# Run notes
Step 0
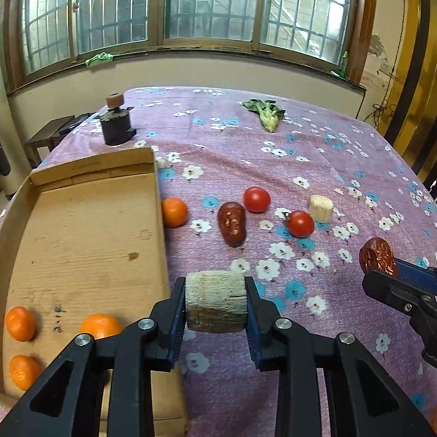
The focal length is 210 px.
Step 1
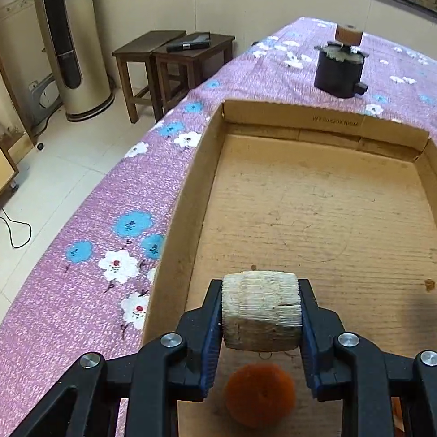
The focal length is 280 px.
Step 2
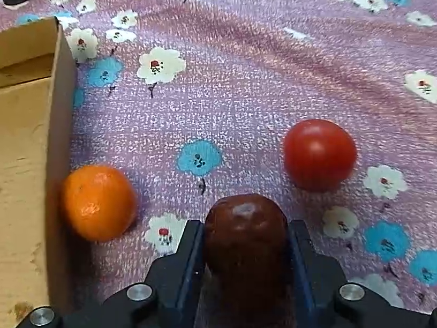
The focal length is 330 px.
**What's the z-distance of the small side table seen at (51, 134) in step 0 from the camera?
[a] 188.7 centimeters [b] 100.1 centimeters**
[b]

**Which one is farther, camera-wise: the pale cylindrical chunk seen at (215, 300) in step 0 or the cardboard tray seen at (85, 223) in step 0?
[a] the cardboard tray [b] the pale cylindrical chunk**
[a]

